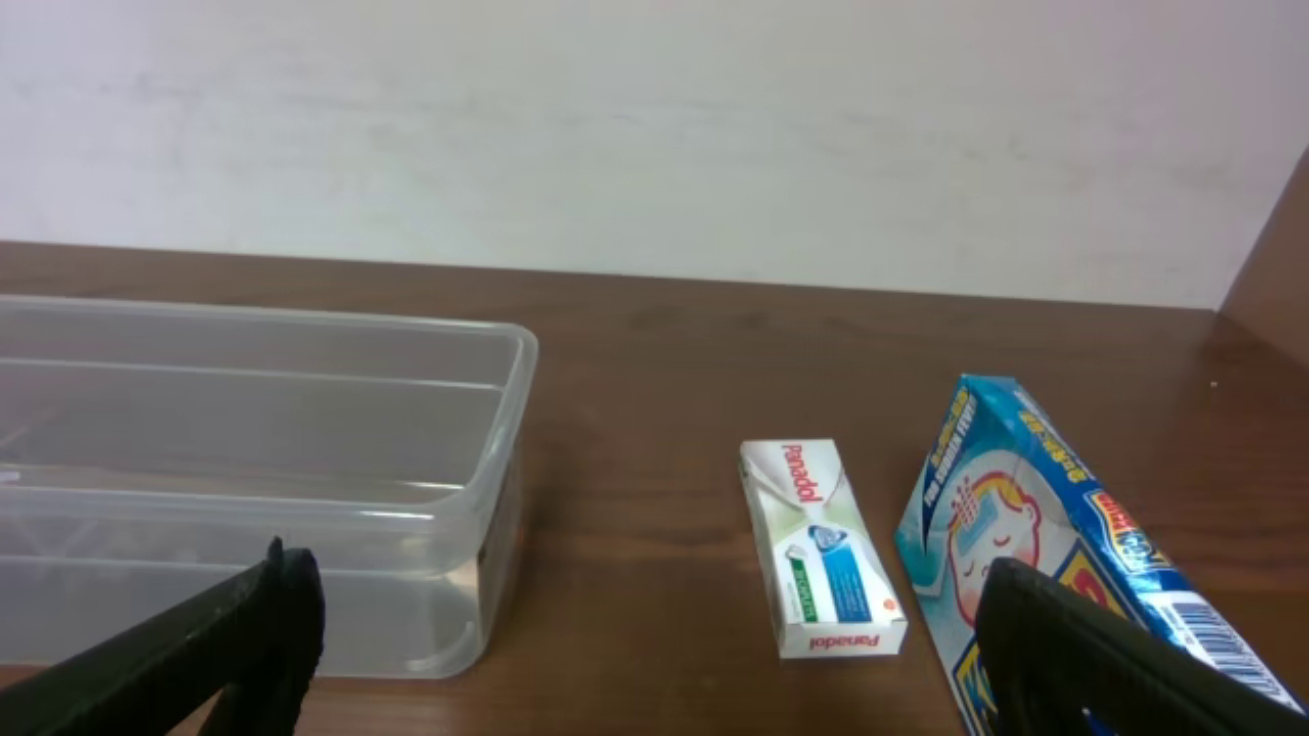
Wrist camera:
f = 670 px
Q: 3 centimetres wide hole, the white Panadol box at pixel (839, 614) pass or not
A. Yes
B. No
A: B.
